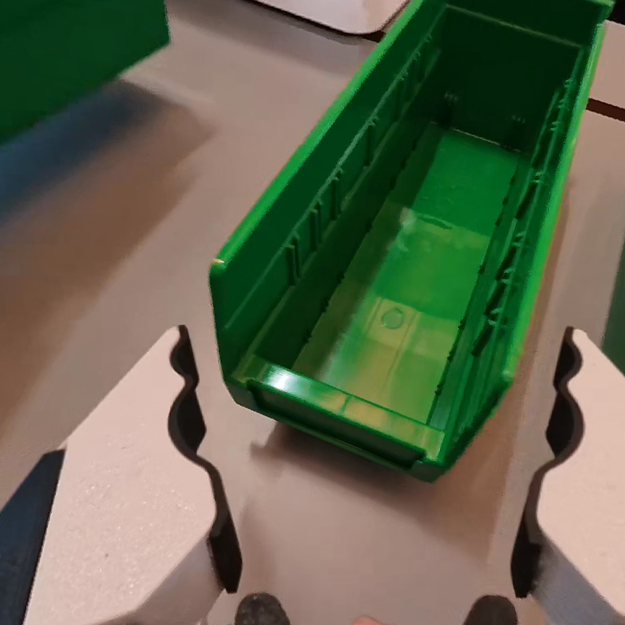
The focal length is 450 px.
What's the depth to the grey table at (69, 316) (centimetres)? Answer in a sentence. The camera is separated from the grey table at (69, 316) by 27.0 cm.
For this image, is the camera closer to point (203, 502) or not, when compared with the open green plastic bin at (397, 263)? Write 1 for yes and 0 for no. 1
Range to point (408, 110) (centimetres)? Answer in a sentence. From the lens, point (408, 110) is about 29.7 cm away.
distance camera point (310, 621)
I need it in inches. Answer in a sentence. The camera sees point (310, 621) at a depth of 7.1 in.
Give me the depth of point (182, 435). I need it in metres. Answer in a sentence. In this image, the depth of point (182, 435) is roughly 0.097 m.
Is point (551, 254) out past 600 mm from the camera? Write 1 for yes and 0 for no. 0
